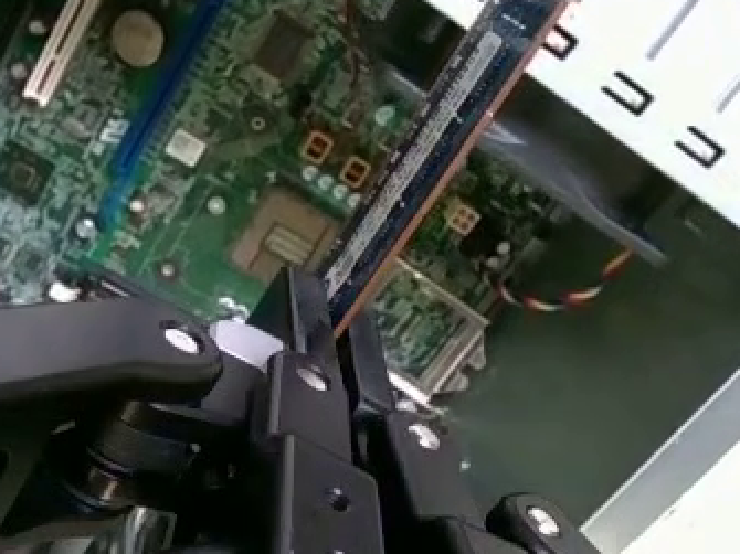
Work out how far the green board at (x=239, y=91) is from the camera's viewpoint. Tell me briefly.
35.1 cm.
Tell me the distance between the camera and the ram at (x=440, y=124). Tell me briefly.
I'd estimate 14.0 cm.
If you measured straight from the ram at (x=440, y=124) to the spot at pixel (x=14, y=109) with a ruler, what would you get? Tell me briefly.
I'd say 25.7 cm.
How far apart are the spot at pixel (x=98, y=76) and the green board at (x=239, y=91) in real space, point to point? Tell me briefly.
Close to 5.6 cm.
